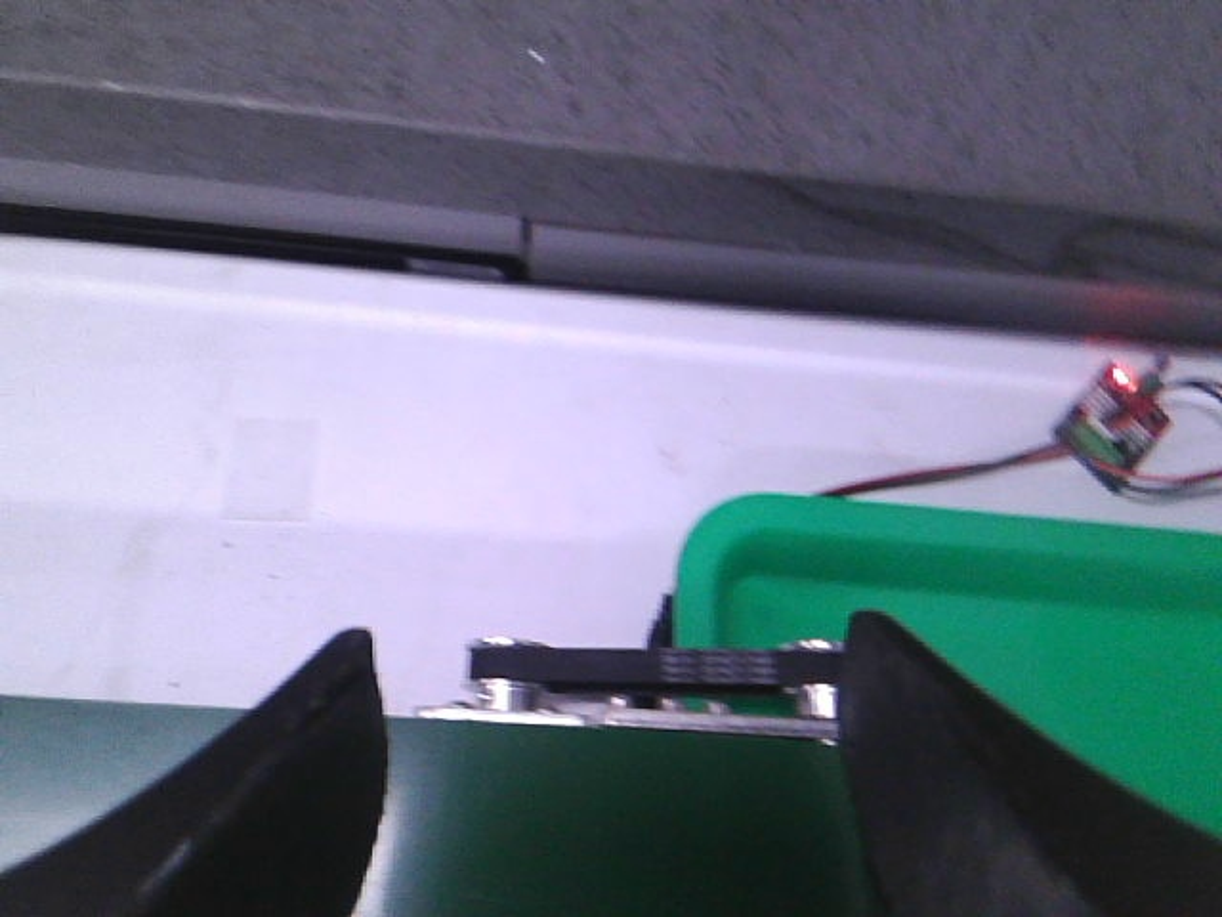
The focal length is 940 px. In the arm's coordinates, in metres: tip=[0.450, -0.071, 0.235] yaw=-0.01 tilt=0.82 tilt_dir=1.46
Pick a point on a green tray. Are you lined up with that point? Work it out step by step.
Green tray: at (1083, 621)
Where the gripper would land, going straight down: (567, 805)
Gap right in the image: about 0.196 m
Gap up in the image: about 0.071 m
Image right, in the arm's axes = (cos(yaw), sin(yaw)) = (cos(-0.01), sin(-0.01)) = (1.000, -0.010)
Image up, in the arm's axes = (-sin(yaw), cos(yaw)) = (0.010, 1.000)
Move = gap right * image right + gap up * image up = 0.196 * (1.000, -0.010) + 0.071 * (0.010, 1.000) = (0.197, 0.069) m
New position = tip + move = (0.450, -0.071) + (0.197, 0.069) = (0.647, -0.002) m
Distance to move = sqrt(0.197^2 + 0.069^2) = 0.209 m
Lined up (within 0.02 m)? 0.209 >= 0.02, so no
